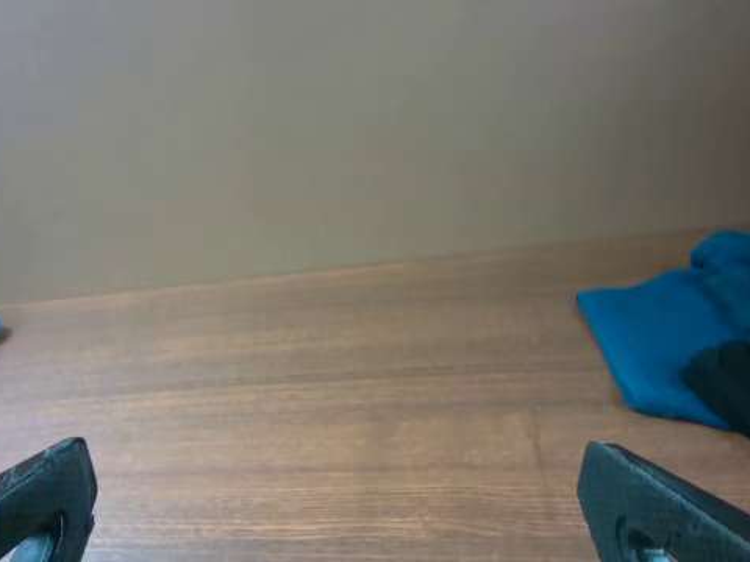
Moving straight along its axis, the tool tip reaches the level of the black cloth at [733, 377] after 209 millimeters.
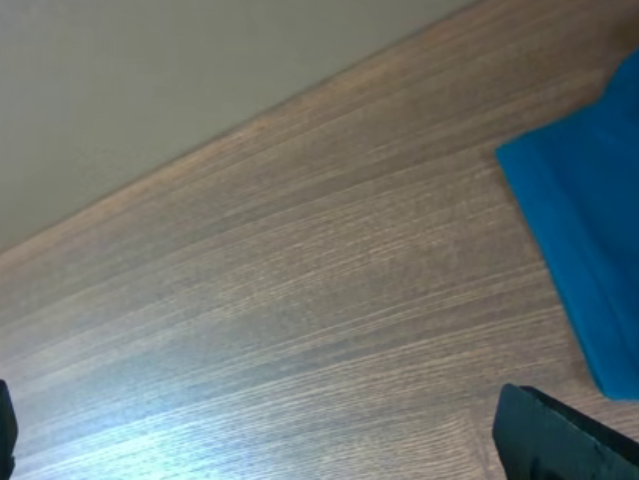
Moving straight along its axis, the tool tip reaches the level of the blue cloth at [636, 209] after 186 millimeters.
